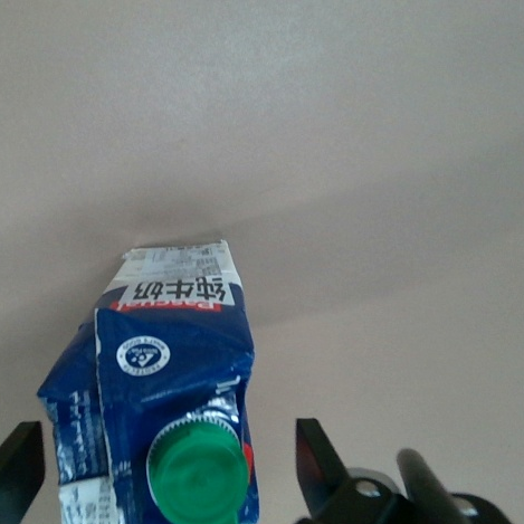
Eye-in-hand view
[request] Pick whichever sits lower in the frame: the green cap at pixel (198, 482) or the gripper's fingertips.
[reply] the green cap at pixel (198, 482)
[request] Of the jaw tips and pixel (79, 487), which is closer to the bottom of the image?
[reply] pixel (79, 487)
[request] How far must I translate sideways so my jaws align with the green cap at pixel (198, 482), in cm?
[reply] 1.1 cm to the right
